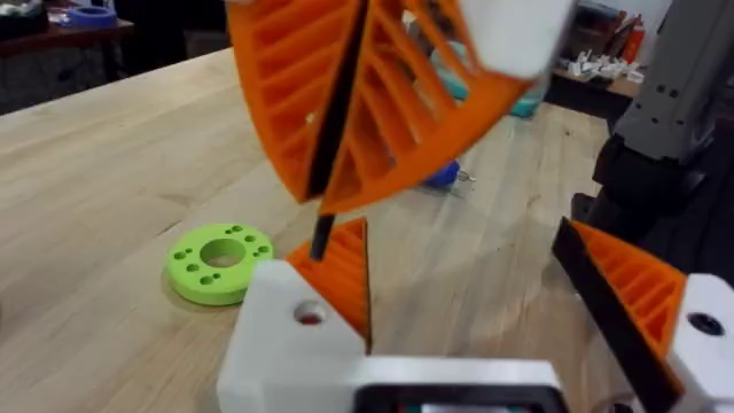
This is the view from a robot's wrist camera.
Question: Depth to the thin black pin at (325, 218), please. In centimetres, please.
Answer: 13.5 cm.

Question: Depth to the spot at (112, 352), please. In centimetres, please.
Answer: 29.2 cm.

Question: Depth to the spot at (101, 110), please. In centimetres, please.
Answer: 57.3 cm.

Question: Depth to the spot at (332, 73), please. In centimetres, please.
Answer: 11.9 cm.

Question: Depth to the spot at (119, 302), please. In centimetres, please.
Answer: 32.7 cm.

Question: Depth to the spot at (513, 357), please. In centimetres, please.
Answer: 34.6 cm.

